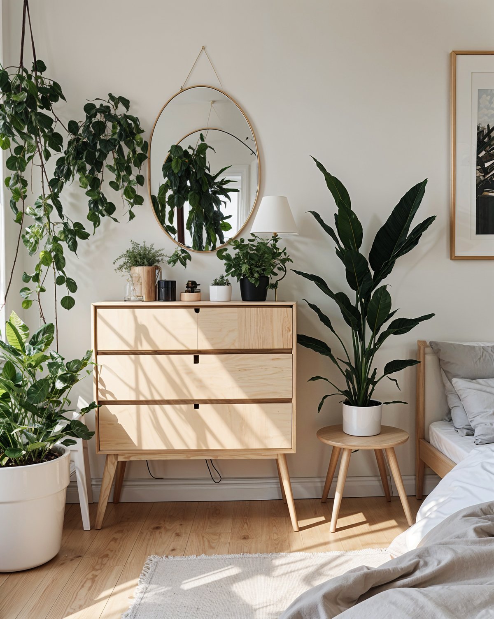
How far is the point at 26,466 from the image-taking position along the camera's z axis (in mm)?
2053

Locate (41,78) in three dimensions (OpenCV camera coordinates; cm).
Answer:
(-104, -117, 259)

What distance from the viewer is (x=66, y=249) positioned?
111 inches

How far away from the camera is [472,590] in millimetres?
1040

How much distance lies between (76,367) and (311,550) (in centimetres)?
132

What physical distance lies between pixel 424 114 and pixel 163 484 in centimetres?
251

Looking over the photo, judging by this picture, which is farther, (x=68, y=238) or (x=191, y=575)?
(x=68, y=238)

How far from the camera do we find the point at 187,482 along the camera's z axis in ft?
9.33

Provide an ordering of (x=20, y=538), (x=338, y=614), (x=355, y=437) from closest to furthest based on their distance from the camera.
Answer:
(x=338, y=614) < (x=20, y=538) < (x=355, y=437)

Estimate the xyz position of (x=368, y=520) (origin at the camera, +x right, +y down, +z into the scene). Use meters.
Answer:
(0.61, 1.07, 2.58)

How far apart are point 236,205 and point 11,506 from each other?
1794 millimetres

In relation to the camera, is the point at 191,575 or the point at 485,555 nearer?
the point at 485,555

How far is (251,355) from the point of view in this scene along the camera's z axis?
2461 mm

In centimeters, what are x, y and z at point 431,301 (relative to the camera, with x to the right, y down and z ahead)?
(104, -5, 288)

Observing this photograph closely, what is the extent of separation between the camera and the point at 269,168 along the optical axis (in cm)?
282

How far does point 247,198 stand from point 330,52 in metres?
0.91

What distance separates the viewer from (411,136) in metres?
2.84

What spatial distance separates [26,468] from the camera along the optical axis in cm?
205

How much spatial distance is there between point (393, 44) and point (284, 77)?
63 cm

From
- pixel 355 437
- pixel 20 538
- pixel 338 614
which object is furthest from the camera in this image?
pixel 355 437

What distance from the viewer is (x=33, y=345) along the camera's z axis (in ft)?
7.36

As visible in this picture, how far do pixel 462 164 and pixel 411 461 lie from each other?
5.55 ft

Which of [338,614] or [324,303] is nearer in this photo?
[338,614]
